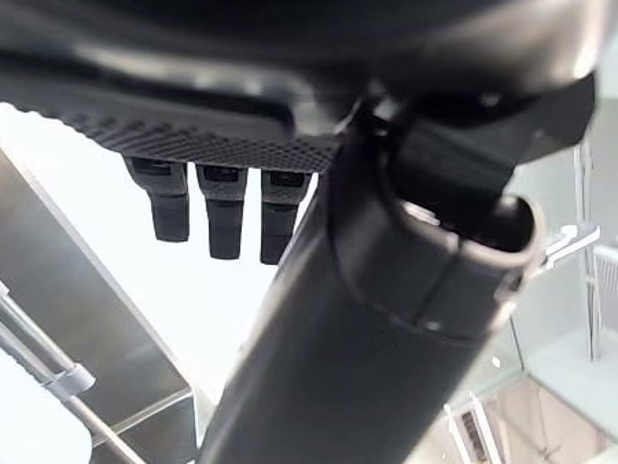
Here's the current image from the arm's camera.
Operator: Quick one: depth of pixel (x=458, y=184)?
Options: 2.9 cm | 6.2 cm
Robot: 6.2 cm
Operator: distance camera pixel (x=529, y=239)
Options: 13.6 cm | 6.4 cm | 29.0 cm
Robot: 6.4 cm
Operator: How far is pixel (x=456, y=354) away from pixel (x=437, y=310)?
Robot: 1.0 cm
